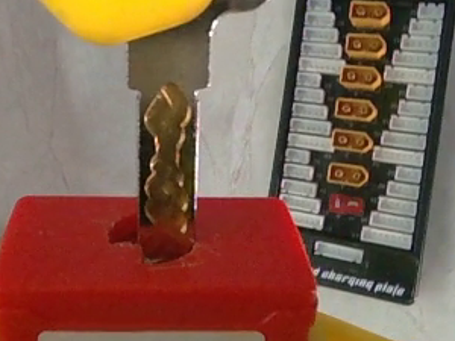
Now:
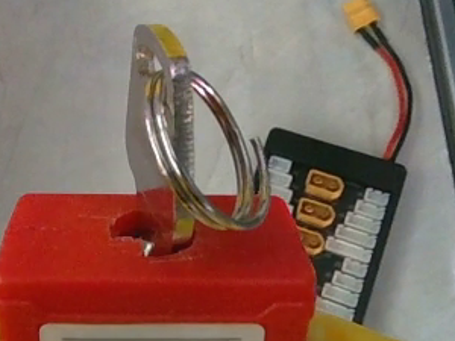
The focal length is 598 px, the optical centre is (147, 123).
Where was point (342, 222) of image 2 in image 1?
[397, 47]
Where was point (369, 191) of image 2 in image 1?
[421, 7]
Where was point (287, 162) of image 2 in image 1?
[326, 0]
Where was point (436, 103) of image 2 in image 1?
out of view
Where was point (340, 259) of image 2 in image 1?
[403, 87]
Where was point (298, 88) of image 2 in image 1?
out of view
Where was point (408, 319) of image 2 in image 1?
out of view
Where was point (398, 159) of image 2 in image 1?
out of view
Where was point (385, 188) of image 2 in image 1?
out of view
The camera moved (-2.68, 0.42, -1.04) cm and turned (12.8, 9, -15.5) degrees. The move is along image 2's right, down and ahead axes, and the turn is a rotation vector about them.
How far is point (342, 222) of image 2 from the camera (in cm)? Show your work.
Match in image 1: (397, 47)
Lens distortion: small
With the camera's turn undone = (397, 47) rotated by (-12.8, -9, 15.5) degrees = (288, 235)
Shift in x = 288 - 342 = -54 px
Pixels from centre = 288 - 147 = 141 px
Depth = (focal length * move right - pixels from centre * move ahead) / shift = (598 * (-2.68) - 141 * (-1.04)) / (-54) = (-1602.64 - (-146.64)) / (-54) = -1456 / (-54) = 27.0 cm
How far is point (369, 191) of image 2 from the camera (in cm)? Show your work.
Match in image 1: (421, 7)
Lens distortion: small
With the camera's turn undone = (421, 7) rotated by (-12.8, -9, 15.5) degrees = (316, 204)
Shift in x = 316 - 369 = -53 px
Pixels from centre = 316 - 147 = 169 px
Depth = (focal length * move right - pixels from centre * move ahead) / shift = (598 * (-2.68) - 169 * (-1.04)) / (-53) = (-1602.64 - (-175.76)) / (-53) = -1426.88 / (-53) = 26.9 cm
